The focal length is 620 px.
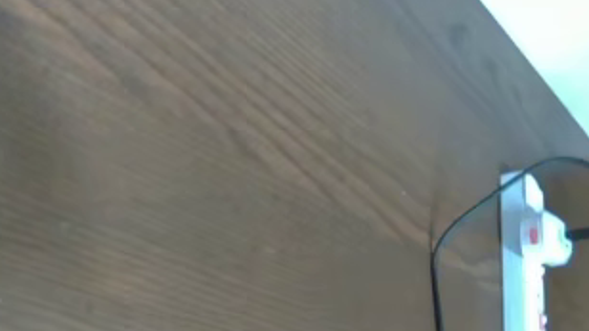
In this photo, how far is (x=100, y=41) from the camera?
0.323 m

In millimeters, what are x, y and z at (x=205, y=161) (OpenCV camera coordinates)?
(-53, -2, 364)

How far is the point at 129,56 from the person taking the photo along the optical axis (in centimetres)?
33.6

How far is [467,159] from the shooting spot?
65.9cm

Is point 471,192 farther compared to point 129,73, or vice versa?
point 471,192

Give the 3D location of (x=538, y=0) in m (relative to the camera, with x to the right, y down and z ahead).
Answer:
(0.286, -0.191, 0.776)

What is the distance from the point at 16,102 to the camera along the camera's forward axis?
0.912ft

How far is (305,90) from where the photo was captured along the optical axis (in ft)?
1.495

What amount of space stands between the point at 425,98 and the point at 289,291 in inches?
11.21

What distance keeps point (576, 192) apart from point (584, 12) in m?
0.284

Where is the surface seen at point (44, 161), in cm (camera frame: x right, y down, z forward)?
(-11.6, -0.2, 28.2)

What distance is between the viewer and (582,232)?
3.034 ft

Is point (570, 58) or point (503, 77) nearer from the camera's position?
point (503, 77)

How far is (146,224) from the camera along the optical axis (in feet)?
1.049

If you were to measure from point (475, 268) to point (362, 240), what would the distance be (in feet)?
0.652

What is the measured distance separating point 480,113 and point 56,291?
1.804 ft

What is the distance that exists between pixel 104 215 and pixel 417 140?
13.67 inches

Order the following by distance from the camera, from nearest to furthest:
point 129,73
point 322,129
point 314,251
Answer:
point 129,73 → point 314,251 → point 322,129

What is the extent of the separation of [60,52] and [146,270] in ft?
0.380

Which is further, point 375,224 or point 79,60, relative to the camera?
point 375,224

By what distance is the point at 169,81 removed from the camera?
0.354 m

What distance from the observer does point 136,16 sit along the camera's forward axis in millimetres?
347

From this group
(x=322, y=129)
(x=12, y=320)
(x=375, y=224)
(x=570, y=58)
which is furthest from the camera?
(x=570, y=58)
